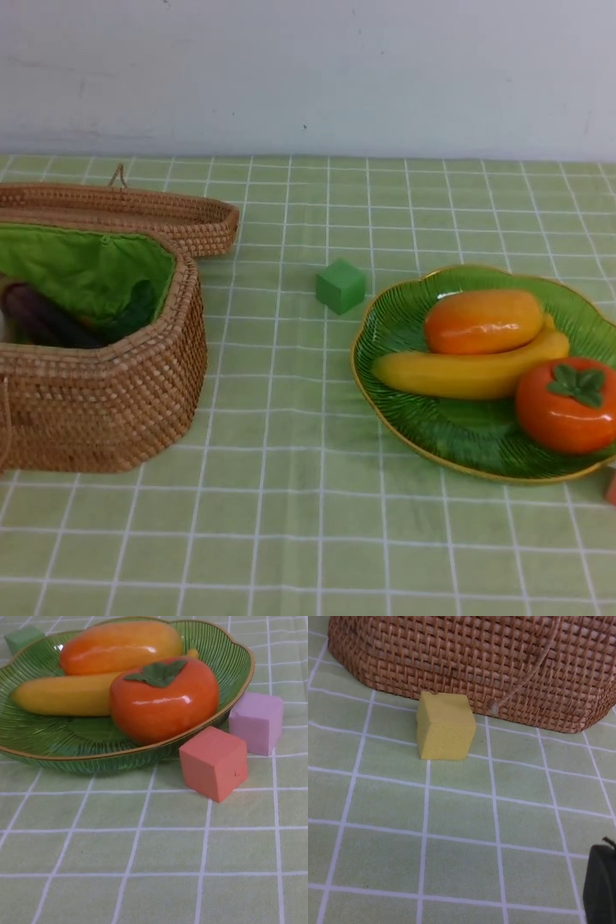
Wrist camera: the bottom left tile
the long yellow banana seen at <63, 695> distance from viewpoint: 37.5cm
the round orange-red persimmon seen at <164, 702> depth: 31.6cm
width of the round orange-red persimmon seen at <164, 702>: 8.5cm
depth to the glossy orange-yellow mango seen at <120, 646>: 38.0cm
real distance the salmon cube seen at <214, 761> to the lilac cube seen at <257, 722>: 6.0cm
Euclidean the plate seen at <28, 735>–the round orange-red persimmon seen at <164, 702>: 14.7cm
